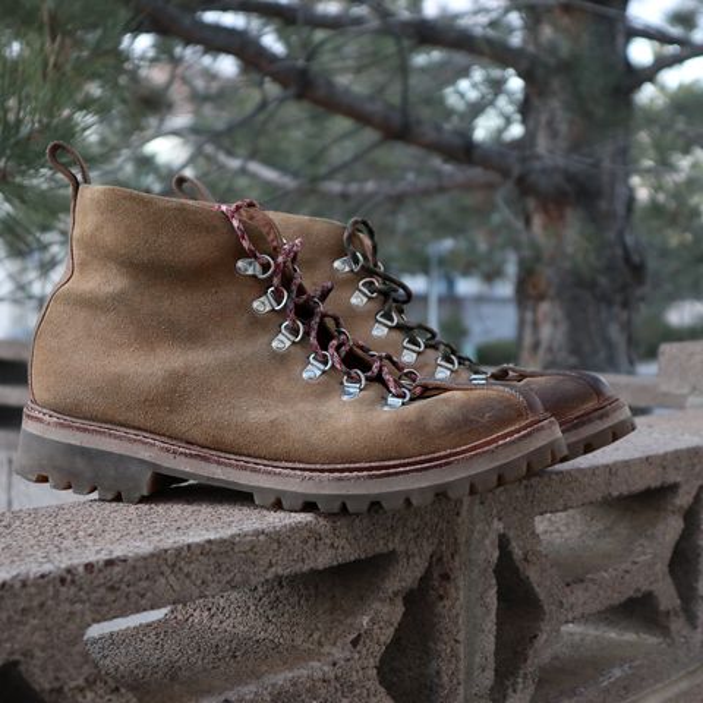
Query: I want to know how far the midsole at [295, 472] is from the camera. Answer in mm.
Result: ~897mm
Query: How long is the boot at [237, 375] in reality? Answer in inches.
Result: ~11.3in
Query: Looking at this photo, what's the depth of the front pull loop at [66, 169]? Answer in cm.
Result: ~96.6cm
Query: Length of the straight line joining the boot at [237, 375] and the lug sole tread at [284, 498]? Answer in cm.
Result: ~7.7cm
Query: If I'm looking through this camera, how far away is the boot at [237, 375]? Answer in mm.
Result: ~925mm
